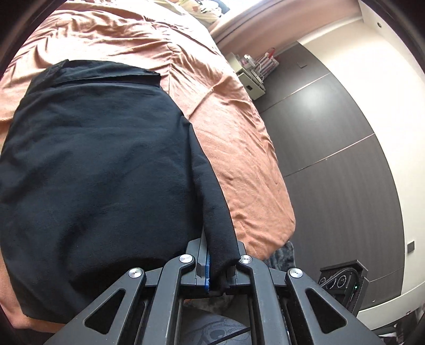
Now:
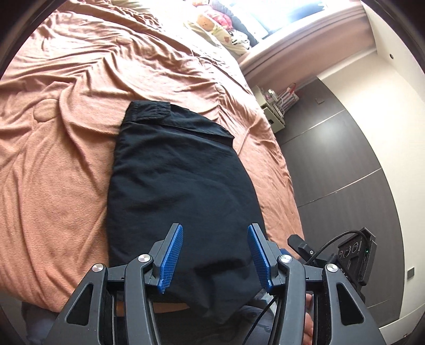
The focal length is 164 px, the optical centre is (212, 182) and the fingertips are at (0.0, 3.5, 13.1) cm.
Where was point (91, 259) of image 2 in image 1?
out of view
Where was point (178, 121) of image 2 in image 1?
[75, 74]
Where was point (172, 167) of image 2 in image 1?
[52, 128]
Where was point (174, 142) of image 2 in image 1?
[61, 96]
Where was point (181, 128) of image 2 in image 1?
[77, 80]
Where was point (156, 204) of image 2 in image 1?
[27, 184]
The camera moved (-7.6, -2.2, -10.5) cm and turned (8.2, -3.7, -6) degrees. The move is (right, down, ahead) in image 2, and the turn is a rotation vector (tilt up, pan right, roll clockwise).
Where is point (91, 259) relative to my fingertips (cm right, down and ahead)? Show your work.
Same point in image 1: out of view, so can't triangulate
Depth by eye ≈ 12.1 cm
Right of the camera ≈ -12.7 cm
Down from the camera ≈ 8.1 cm
Offset = (right, down, depth) − fingertips = (-12.7, 8.1, 12.1) − (0.0, 3.5, 13.1) = (-12.7, 4.6, -1.0) cm
Is that point where the fingertips would close? no
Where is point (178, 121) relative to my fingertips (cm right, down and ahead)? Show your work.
Same point in image 1: (75, 74)
Lens distortion: too large to triangulate
Depth by eye ≈ 23.8 cm
Right of the camera ≈ -5.3 cm
Down from the camera ≈ -9.5 cm
Offset = (right, down, depth) − fingertips = (-5.3, -9.5, 23.8) − (0.0, 3.5, 13.1) = (-5.3, -13.0, 10.7) cm
Is that point where the fingertips would close? no
